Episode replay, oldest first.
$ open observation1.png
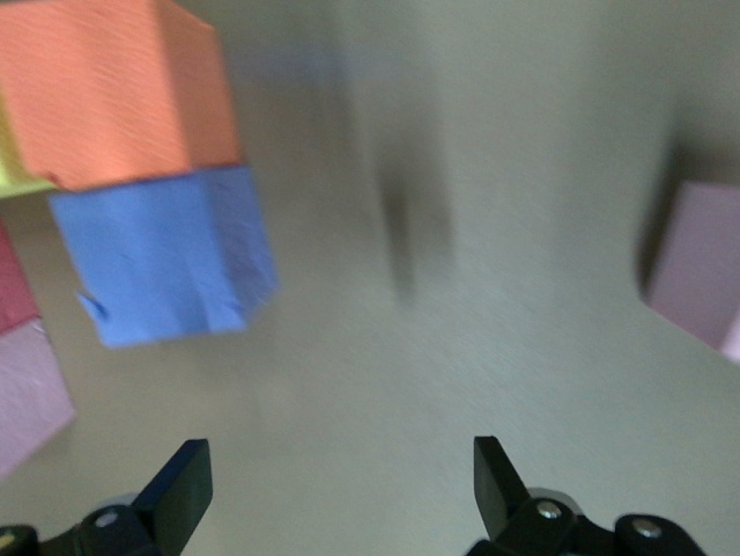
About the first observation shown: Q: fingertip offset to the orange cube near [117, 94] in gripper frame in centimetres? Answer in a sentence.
To touch the orange cube near [117, 94], the robot must shift its gripper 7.6 cm left, 12.3 cm up and 0.2 cm forward.
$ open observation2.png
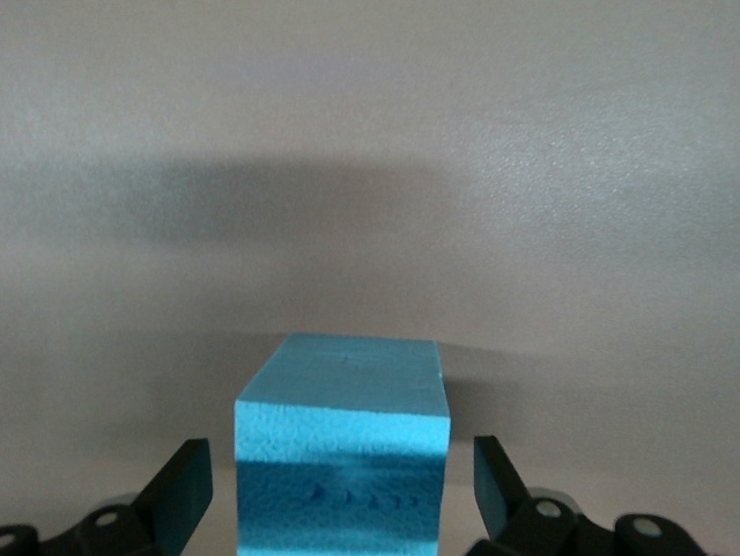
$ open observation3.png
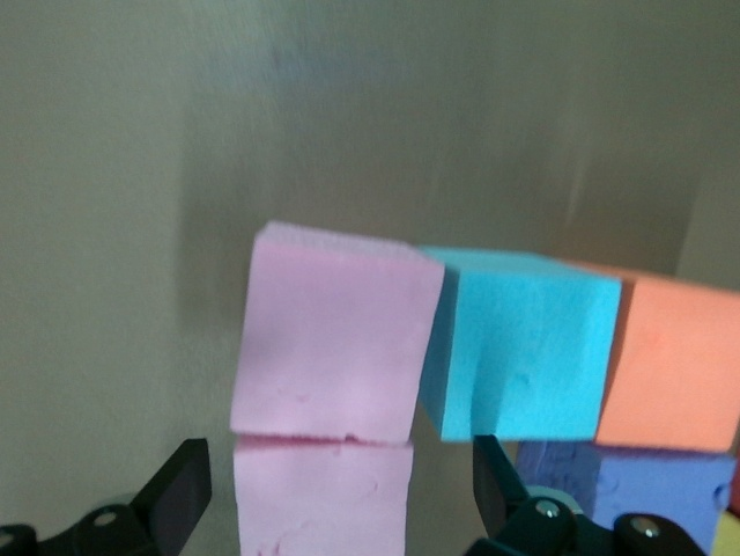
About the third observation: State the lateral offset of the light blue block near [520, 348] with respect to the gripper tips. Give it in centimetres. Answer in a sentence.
The TCP must translate sideways to align with the light blue block near [520, 348], by 6.0 cm right.
